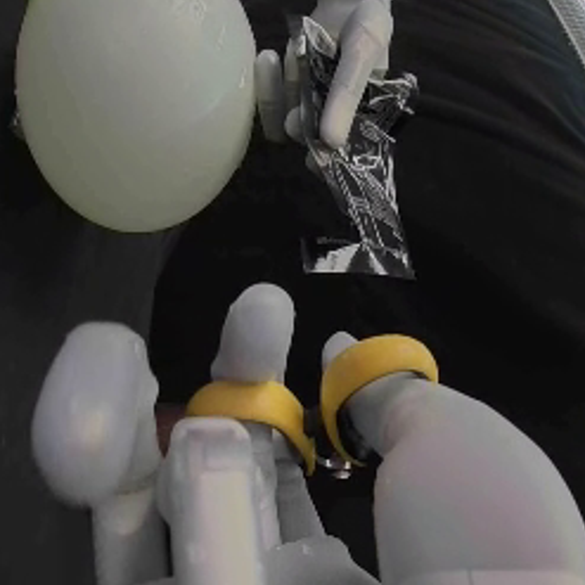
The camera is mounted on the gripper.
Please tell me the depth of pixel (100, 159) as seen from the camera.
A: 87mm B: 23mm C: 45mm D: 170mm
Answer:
D
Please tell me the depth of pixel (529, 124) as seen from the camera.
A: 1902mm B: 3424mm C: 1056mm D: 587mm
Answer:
C
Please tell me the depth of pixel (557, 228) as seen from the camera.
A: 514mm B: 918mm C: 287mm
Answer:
B
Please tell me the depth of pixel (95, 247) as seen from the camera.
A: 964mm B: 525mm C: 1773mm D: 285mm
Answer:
D
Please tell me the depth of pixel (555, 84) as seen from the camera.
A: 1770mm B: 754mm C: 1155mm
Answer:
C
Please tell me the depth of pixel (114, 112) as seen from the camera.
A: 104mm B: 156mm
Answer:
B
